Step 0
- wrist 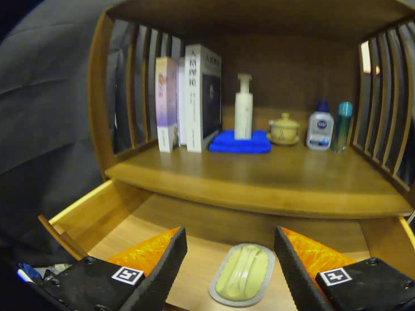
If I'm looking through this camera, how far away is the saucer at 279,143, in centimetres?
43.5cm
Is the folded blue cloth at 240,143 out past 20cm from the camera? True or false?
true
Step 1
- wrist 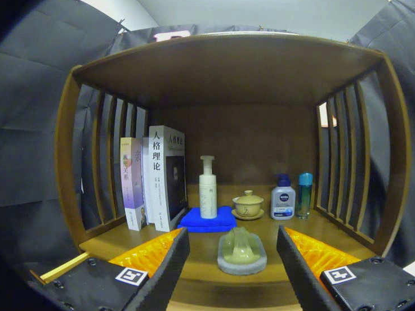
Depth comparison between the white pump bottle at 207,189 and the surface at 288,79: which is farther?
the white pump bottle at 207,189
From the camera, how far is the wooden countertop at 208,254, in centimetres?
29.2cm
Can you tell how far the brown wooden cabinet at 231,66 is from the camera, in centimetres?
29.1cm
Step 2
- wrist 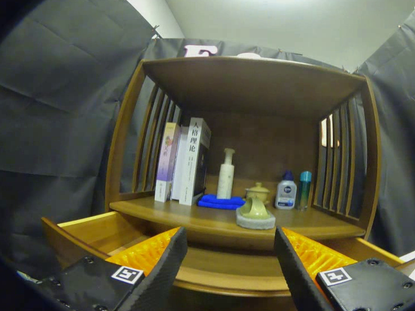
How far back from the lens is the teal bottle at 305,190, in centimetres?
51.2cm
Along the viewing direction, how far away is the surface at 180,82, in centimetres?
48.4cm
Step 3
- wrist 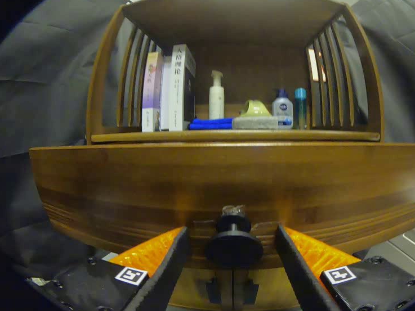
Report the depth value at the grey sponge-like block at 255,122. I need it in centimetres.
28.4cm
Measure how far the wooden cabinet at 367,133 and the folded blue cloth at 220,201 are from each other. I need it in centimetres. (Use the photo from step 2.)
41.7cm
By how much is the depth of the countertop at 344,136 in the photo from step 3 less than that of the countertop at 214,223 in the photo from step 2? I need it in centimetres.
10.4cm
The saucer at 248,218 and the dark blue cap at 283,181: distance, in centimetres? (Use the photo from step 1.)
14.2cm
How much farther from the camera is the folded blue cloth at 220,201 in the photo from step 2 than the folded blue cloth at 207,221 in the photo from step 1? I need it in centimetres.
8.4cm
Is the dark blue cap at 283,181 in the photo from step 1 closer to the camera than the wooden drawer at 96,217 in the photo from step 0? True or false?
false
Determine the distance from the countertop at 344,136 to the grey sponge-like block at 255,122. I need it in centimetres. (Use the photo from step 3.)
15.3cm
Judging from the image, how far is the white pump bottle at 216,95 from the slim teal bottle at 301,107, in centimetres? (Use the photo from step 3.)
25.5cm
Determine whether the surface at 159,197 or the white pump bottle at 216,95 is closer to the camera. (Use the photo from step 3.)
the surface at 159,197
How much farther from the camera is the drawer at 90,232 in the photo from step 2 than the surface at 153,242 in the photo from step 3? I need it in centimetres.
14.1cm
